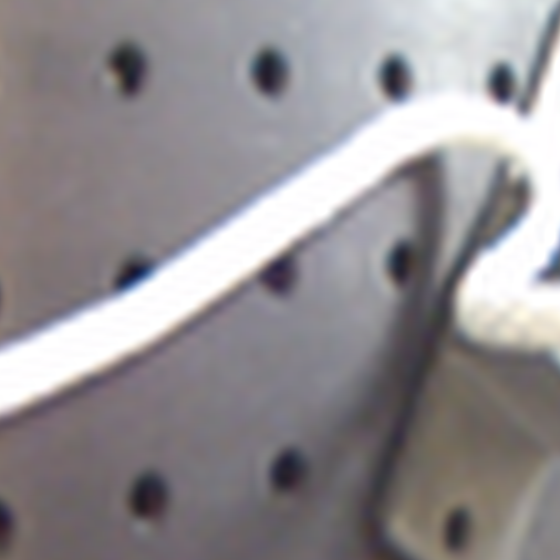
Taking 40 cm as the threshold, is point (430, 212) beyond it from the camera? No.
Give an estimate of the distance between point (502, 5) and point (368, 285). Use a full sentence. The distance separating point (502, 5) and point (368, 285) is roughly 5.1 cm.
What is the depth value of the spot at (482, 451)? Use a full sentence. Measured from the camera, the spot at (482, 451) is 19.1 cm away.
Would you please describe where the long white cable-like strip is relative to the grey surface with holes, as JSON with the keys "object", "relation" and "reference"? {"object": "long white cable-like strip", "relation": "in front of", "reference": "grey surface with holes"}
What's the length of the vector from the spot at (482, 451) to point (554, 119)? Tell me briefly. Straight-line distance, the spot at (482, 451) to point (554, 119): 5.0 cm.
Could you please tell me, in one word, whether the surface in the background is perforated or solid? Perforated
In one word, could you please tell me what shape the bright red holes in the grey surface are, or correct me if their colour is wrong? Black
